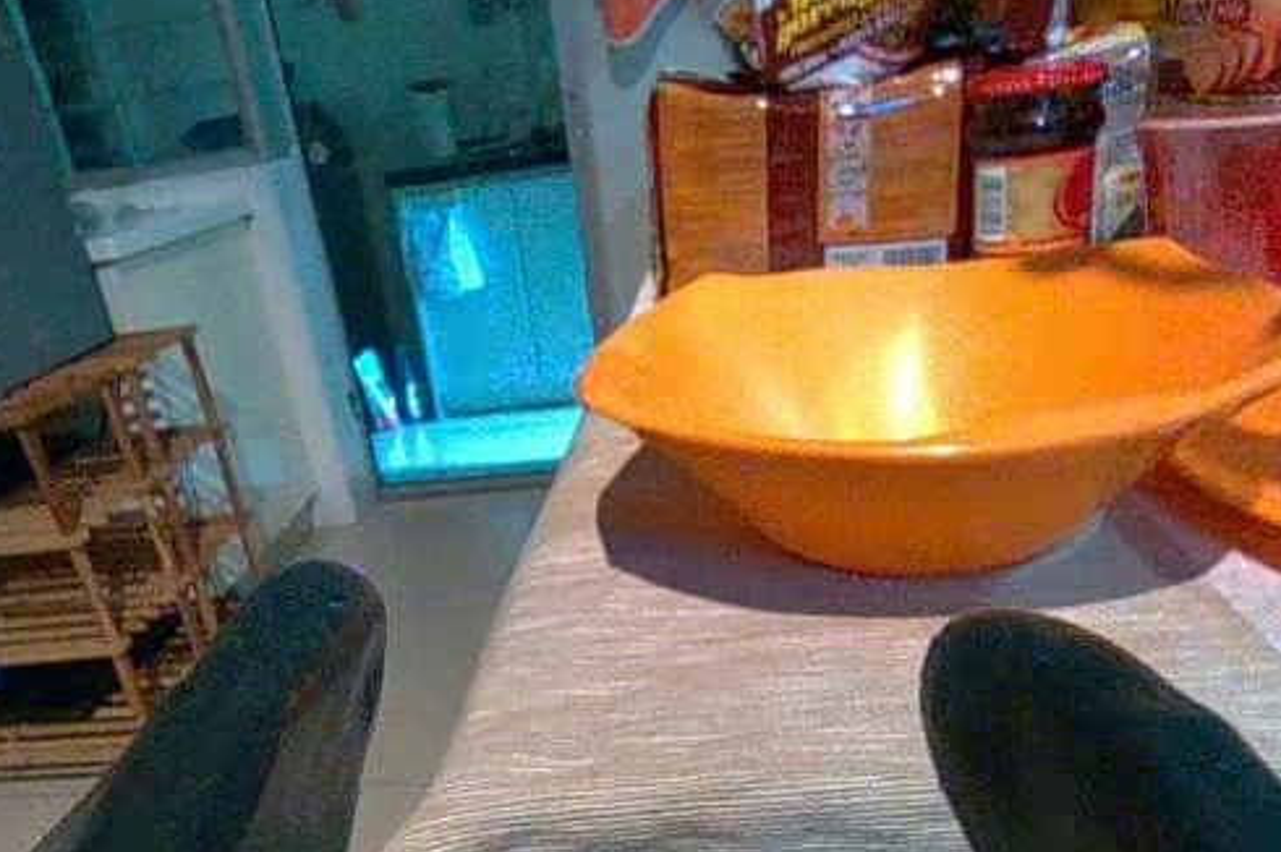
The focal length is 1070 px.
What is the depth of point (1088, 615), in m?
0.26
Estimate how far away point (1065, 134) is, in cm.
51.4
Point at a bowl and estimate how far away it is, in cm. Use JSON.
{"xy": [1086, 348], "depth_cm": 33.3}
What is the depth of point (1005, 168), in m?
0.53
